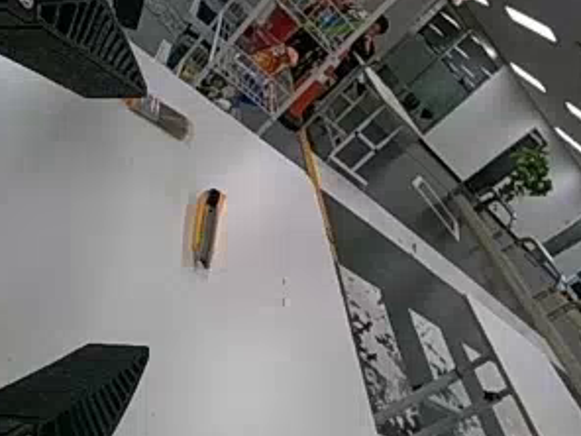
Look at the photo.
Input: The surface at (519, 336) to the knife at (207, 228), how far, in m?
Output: About 1.34 m
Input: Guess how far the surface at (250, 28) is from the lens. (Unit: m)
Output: About 1.62 m
